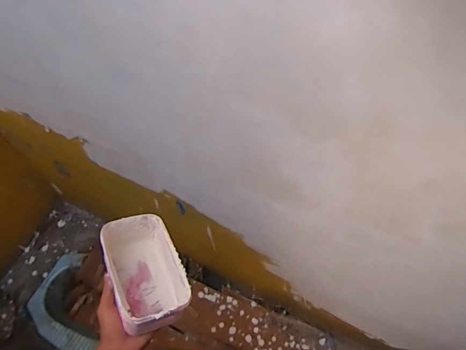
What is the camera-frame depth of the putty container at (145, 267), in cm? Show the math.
Edge pixels: (129, 216), (163, 326)
Physical size parallel to the image plane ≈ 19.7 cm
Apparent size = √((163 − 129)² + (326 − 216)²) = 115 px
Focal length ≈ 370 px
Distance from the camera = focal length × physical size / apparent size = 370 × 19.7 / 115 = 63.4 cm
